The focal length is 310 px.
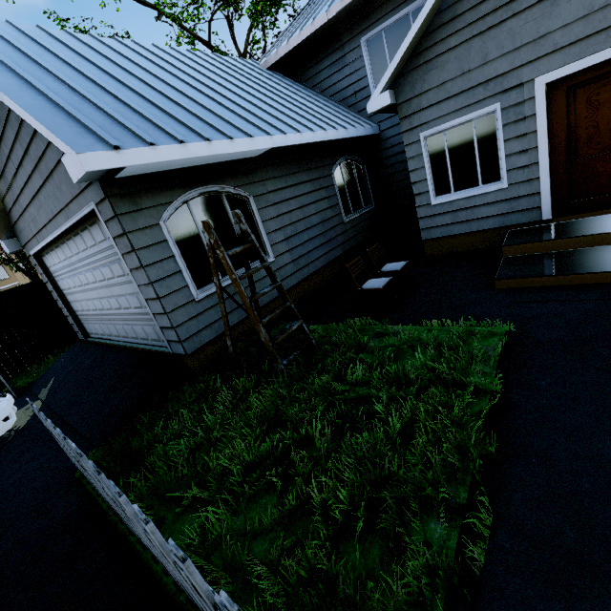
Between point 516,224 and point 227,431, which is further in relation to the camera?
point 516,224

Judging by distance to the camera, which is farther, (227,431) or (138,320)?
(138,320)

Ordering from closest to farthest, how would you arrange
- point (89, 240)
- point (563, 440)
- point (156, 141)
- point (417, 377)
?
point (563, 440) → point (417, 377) → point (156, 141) → point (89, 240)

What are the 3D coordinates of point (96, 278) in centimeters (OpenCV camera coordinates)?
(-415, -54, 607)

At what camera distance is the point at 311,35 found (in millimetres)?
8664

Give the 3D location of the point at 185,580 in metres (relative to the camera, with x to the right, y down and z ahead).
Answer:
(-0.65, 1.50, 1.67)

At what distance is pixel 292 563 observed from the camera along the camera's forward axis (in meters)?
1.98

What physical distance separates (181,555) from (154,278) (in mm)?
3919

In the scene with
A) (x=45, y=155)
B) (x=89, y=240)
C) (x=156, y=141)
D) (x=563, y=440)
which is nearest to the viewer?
(x=563, y=440)

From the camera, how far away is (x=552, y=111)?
4.86 meters

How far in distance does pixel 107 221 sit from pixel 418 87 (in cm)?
587

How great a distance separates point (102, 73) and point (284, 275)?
4.71 meters

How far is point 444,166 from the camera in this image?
239 inches

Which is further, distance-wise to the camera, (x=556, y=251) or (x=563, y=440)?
(x=556, y=251)

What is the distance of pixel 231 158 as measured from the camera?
547 cm

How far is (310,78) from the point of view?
31.7ft

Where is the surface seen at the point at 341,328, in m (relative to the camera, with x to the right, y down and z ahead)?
(0.56, 0.37, 4.79)

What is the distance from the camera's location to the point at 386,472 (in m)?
2.36

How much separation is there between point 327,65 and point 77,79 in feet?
23.4

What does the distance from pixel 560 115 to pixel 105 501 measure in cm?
817

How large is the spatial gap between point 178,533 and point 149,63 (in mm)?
8370

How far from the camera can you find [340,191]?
844 cm

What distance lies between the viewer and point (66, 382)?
6.49 meters
